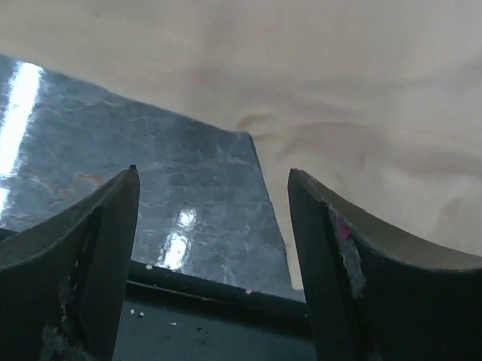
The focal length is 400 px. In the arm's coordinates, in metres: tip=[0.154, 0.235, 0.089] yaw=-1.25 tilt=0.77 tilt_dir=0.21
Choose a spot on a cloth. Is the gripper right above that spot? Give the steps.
Cloth: pixel (355, 22)
Going straight down, the gripper lands at: (200, 148)
Gap right in the picture ~ 0.090 m
Gap up in the picture ~ 0.070 m
Picture right, in the arm's axes = (cos(yaw), sin(yaw)) = (cos(-1.25), sin(-1.25)) = (0.315, -0.949)
Picture up, in the arm's axes = (-sin(yaw), cos(yaw)) = (0.949, 0.315)
Move = gap right * picture right + gap up * picture up = 0.090 * (0.315, -0.949) + 0.070 * (0.949, 0.315) = (0.095, -0.063) m
Goal = tip + move = (0.154, 0.235) + (0.095, -0.063) = (0.249, 0.172) m
Length of the move = sqrt(0.095**2 + (-0.063)**2) = 0.114 m
Lined up (within 0.02 m)? 0.114 >= 0.02, so no
